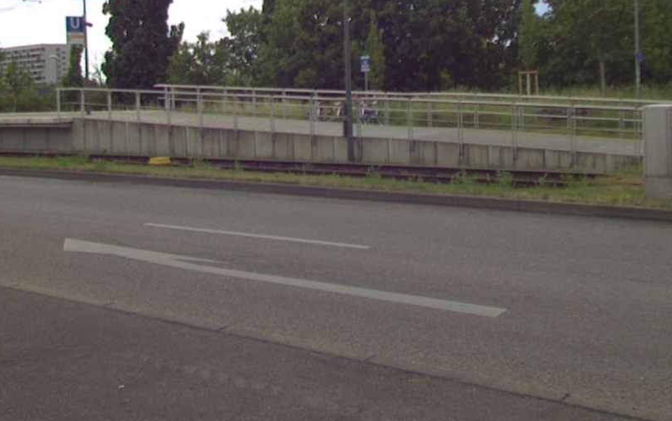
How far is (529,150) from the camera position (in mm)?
17832

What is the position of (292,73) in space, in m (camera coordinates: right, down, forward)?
(-2.44, -7.33, 45.60)

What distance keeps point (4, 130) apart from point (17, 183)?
536 inches

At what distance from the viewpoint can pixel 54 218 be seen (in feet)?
33.7

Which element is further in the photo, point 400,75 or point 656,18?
point 400,75

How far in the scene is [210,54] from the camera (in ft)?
143

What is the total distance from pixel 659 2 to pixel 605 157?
73.2 ft

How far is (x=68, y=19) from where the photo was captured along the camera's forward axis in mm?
26467

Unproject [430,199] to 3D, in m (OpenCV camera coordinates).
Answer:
(1.24, -0.16, 11.53)

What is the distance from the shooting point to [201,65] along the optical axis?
1750 inches

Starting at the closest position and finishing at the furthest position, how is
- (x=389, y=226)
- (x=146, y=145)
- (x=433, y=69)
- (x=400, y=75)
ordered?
(x=389, y=226) < (x=146, y=145) < (x=400, y=75) < (x=433, y=69)

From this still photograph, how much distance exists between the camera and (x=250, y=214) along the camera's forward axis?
10466 mm

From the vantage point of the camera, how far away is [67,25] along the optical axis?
2640 centimetres

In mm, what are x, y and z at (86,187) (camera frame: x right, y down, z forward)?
(-4204, -341, 13769)

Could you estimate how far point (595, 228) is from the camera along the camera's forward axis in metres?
9.47

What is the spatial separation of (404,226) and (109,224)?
3.42 metres

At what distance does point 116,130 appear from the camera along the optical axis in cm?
2414

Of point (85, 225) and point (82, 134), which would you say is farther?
point (82, 134)

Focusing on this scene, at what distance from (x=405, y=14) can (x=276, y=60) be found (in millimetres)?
7497

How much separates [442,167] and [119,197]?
8528mm

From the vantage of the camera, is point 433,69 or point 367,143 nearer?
point 367,143

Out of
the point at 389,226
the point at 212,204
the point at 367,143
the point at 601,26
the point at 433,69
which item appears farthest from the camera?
the point at 433,69

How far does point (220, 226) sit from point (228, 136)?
1257 cm
